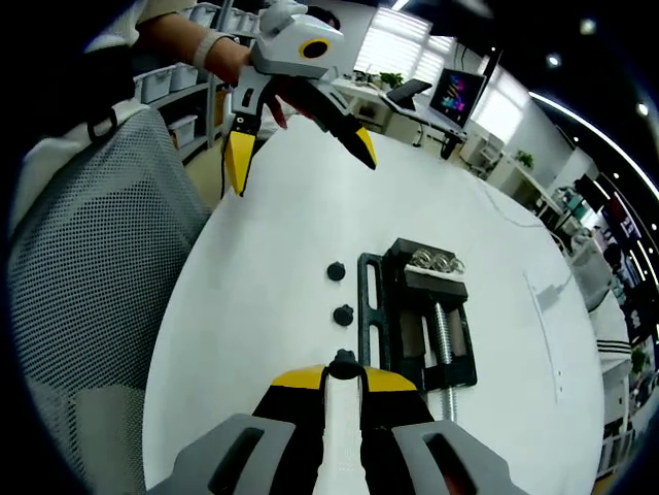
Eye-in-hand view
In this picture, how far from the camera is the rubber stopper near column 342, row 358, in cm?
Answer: Approximately 11.9cm.
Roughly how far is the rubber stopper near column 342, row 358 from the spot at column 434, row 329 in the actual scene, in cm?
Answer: That's roughly 10.4cm.
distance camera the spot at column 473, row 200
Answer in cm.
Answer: It's about 47.6cm away.
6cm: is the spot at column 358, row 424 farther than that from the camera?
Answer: yes
